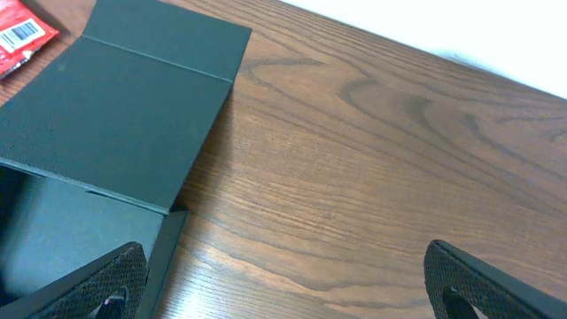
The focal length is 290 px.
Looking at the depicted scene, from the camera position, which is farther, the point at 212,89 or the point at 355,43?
the point at 355,43

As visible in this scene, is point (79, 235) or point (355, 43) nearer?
point (79, 235)

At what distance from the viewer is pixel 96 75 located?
0.333 meters

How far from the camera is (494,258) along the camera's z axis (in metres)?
0.357

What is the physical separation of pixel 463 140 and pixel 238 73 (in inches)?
12.06

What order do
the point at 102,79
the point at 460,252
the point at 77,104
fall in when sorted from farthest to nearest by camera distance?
the point at 102,79 → the point at 77,104 → the point at 460,252

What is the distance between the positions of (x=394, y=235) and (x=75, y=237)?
382mm

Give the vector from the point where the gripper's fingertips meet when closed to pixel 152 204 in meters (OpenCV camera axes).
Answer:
(-0.117, 0.008, 0.169)

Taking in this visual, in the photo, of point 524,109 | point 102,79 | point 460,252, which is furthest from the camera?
point 524,109

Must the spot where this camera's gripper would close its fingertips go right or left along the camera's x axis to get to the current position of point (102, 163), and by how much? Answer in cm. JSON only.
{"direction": "left", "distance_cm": 17.3}

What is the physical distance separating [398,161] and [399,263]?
12.6cm

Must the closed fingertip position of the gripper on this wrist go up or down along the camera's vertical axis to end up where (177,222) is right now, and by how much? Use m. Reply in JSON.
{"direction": "down", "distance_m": 0.036}

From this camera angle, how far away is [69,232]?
334 mm

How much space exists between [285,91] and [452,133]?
0.225 meters

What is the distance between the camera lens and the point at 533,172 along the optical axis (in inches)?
14.73

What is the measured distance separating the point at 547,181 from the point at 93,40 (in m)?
0.616

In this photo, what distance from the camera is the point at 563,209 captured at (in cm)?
37.0

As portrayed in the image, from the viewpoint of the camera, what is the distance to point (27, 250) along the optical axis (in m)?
0.329

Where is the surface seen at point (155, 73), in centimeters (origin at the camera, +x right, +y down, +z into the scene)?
(-15.4, -10.3, 35.1)

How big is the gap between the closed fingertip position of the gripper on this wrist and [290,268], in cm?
26.6

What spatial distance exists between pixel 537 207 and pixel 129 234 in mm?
512

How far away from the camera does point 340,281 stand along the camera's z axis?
344 mm

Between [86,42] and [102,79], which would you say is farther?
[86,42]

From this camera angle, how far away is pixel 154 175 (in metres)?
0.279

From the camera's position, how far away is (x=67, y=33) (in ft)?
1.193

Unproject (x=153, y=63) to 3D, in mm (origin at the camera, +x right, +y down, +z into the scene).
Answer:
(-160, -119, 359)

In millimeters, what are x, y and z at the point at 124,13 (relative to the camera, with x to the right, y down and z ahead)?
(-204, -188, 371)
